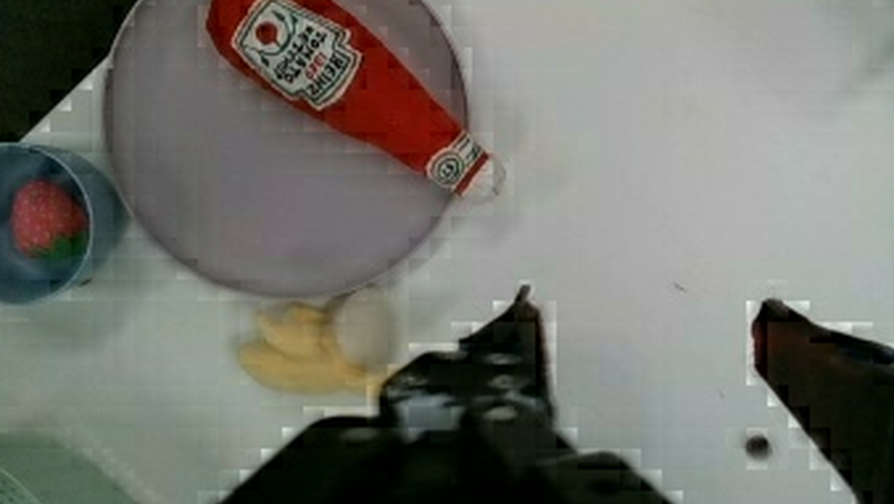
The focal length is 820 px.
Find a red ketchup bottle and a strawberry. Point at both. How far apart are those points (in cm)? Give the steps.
Red ketchup bottle: at (344, 77), depth ≈ 54.7 cm
Strawberry: at (46, 220), depth ≈ 55.7 cm
Offset in the image plane ≈ 22.5 cm
Depth offset = 55.7 − 54.7 = 1.0 cm
Total distance = √(offset in the image plane² + depth offset²) = √(22.5² + 1.0²) = 22.5 cm
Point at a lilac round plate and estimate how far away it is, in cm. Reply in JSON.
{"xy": [228, 207], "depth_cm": 58.3}
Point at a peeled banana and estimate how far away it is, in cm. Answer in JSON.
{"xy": [312, 344], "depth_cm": 57.4}
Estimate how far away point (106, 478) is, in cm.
58.7
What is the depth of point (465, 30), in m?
0.589
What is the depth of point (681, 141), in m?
0.592
